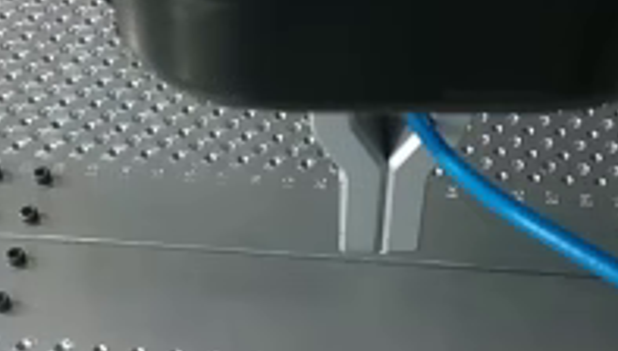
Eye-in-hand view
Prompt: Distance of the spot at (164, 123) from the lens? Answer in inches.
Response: roughly 23.9 in

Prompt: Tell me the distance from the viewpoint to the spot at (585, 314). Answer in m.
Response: roughly 0.520 m

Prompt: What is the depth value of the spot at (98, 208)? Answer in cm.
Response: roughly 56.2 cm

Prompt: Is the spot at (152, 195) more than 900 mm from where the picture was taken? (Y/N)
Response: N

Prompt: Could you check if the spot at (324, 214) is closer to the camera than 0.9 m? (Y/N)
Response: Y

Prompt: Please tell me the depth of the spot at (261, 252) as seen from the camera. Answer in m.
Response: roughly 0.542 m

